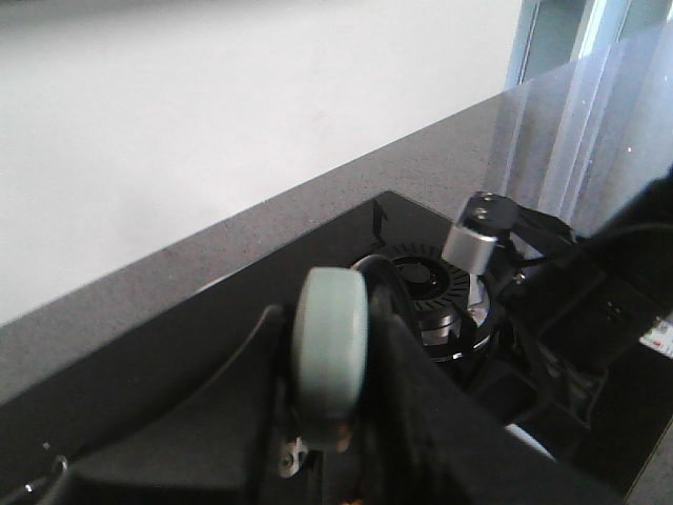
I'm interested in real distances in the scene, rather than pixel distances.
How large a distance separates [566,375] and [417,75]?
2.116ft

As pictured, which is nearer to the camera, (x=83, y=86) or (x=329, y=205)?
(x=83, y=86)

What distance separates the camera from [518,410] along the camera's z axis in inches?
12.16

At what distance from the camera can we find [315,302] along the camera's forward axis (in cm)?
10.7

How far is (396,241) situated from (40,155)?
394mm

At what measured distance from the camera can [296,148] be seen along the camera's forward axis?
27.94 inches

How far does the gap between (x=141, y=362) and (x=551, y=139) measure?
0.721 metres

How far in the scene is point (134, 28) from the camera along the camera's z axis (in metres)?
0.490

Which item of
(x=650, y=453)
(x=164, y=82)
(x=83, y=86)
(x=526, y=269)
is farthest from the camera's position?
(x=164, y=82)

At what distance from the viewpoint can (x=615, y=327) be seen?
0.267 m

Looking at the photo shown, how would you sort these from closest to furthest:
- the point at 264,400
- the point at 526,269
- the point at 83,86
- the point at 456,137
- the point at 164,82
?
the point at 264,400 → the point at 526,269 → the point at 83,86 → the point at 164,82 → the point at 456,137

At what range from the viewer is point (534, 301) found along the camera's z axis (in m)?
0.293

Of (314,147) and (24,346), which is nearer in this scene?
(24,346)

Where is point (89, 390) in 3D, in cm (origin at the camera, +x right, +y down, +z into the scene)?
(-22.2, 14.5, 46.6)

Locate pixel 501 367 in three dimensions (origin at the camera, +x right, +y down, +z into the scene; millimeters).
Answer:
(99, 83, 313)

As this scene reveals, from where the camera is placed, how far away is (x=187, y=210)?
625 millimetres

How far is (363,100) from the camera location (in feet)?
2.502

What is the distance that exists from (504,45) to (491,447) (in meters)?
1.011

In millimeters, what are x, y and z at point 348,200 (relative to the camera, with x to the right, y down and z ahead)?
(16, -41, 730)

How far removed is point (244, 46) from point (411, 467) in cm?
57.7

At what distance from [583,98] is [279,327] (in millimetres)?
1057

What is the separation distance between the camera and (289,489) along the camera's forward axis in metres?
0.188

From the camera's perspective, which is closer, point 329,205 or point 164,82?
point 164,82
